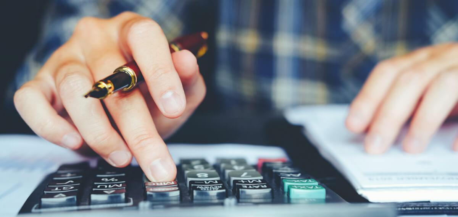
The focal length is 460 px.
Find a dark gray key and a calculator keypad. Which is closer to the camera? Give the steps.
Dark gray key: at (59, 199), depth ~ 19.5 cm
Calculator keypad: at (181, 188), depth ~ 21.7 cm
Depths: 19.5 < 21.7
Closer to the camera: dark gray key
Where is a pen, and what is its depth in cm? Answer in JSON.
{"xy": [134, 73], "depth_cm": 23.9}
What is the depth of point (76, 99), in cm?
24.6
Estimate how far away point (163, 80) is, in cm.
23.7
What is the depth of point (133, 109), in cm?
24.4
